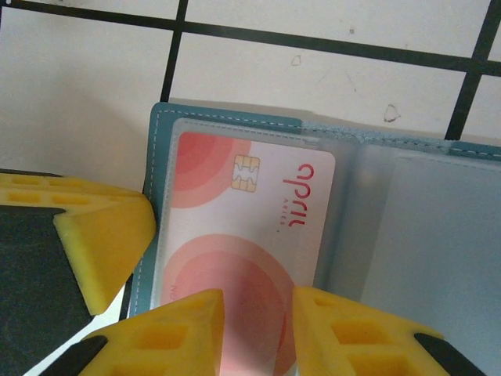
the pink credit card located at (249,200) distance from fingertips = 33 millimetres
